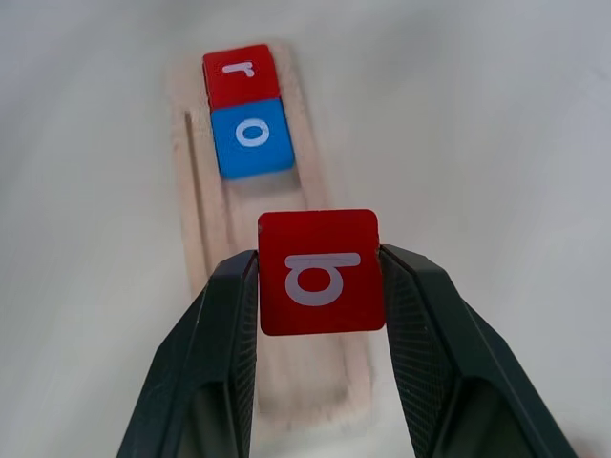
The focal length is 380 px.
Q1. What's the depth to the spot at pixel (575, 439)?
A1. Its depth is about 13.0 cm.

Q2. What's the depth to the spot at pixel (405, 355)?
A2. Its depth is about 8.0 cm.

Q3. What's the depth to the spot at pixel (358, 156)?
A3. Its depth is about 16.5 cm.

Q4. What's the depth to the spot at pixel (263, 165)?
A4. Its depth is about 16.1 cm.

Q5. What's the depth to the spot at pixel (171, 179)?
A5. Its depth is about 16.5 cm.

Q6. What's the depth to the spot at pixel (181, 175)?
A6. Its depth is about 16.5 cm.

